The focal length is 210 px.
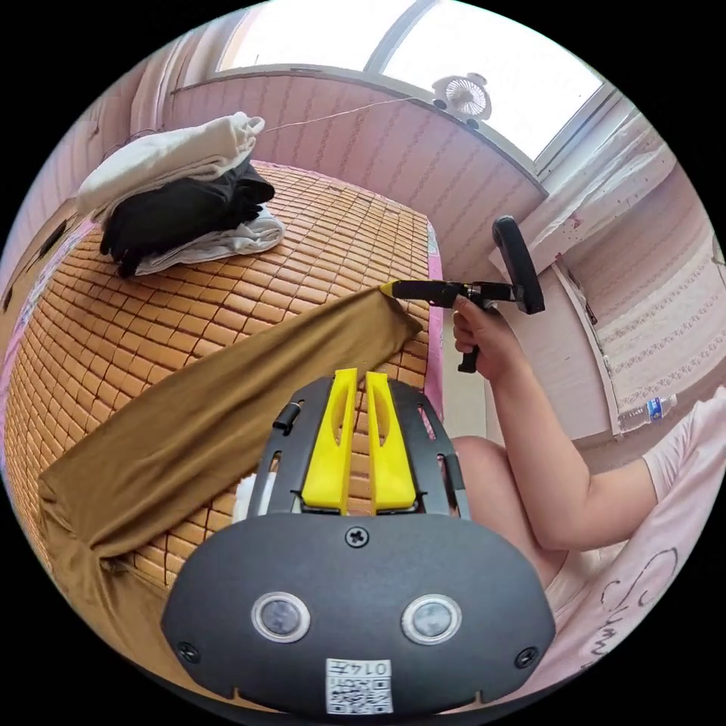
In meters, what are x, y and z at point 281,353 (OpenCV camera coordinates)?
(-0.106, -0.020, 0.252)

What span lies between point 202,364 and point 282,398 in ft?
0.342

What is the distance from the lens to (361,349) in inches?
11.72

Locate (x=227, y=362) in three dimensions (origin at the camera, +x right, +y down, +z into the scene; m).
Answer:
(-0.161, -0.008, 0.215)

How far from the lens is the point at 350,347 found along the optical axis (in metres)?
0.292

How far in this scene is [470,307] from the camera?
242mm

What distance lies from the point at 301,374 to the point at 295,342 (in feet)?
0.141

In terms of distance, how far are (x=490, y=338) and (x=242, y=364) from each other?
0.988 feet

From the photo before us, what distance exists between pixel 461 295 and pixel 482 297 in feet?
0.087

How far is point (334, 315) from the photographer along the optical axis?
0.983 feet

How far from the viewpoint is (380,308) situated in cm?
33.5

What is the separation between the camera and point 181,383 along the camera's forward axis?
18.5 centimetres

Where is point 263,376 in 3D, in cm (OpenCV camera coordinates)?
(-12.2, 0.8, 23.5)

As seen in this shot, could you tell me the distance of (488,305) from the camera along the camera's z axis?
0.241m

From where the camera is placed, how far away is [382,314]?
33.2 centimetres

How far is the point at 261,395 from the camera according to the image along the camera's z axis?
0.231 m
